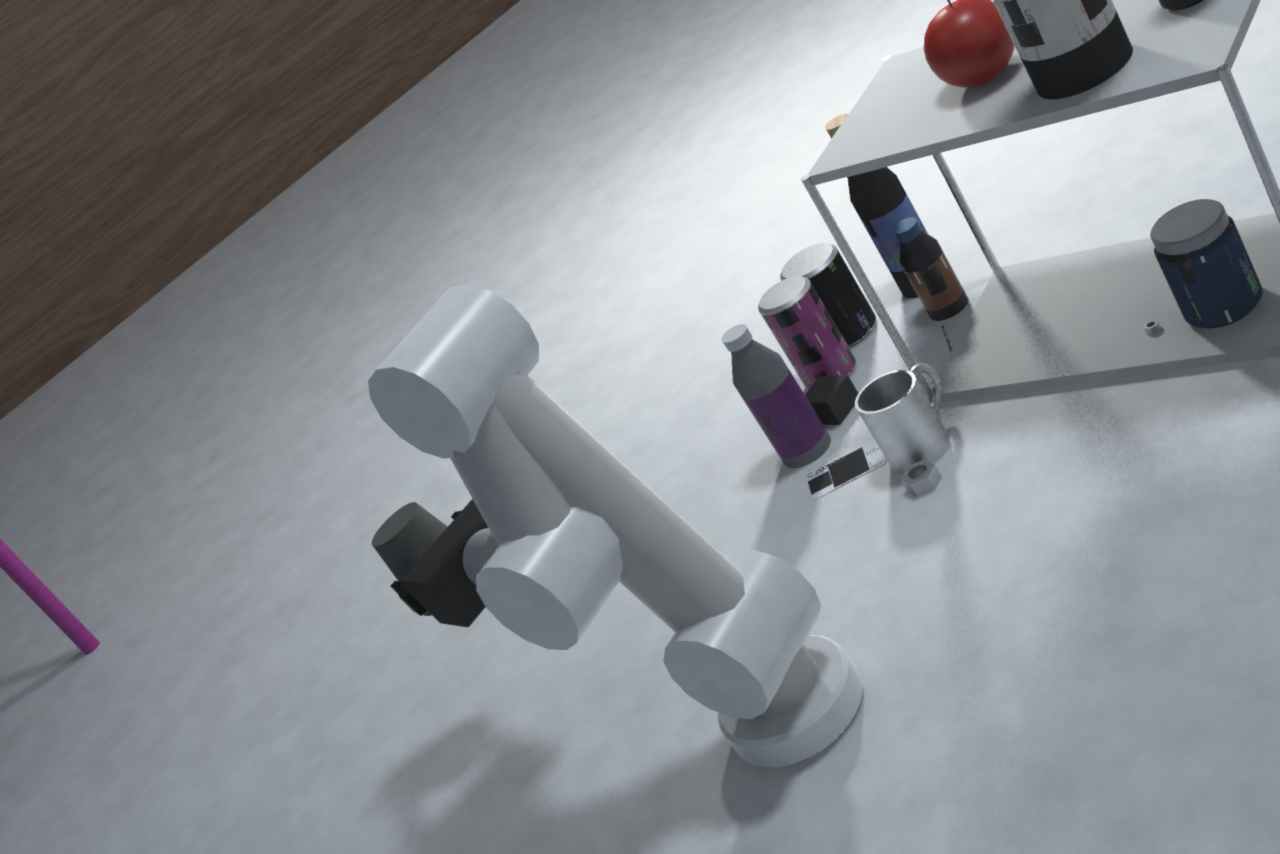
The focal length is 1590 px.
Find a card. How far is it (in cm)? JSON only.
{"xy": [845, 469], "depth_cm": 166.0}
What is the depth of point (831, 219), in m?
1.561
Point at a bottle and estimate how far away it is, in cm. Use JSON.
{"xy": [775, 399], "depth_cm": 166.8}
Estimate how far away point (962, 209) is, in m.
1.760
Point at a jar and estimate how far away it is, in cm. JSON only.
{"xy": [1205, 264], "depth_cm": 144.8}
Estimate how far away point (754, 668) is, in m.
1.289
